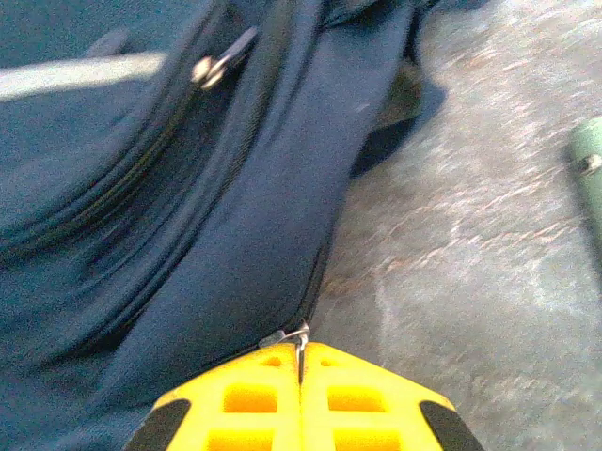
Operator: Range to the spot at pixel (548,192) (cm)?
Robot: 13.5 cm
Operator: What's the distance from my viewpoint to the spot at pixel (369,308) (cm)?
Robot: 14.3 cm
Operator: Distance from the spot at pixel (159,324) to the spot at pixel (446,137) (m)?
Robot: 0.131 m
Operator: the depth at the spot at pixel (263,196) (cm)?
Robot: 9.9 cm
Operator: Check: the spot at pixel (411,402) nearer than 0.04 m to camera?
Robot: nope
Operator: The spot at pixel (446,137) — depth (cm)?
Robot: 15.5 cm
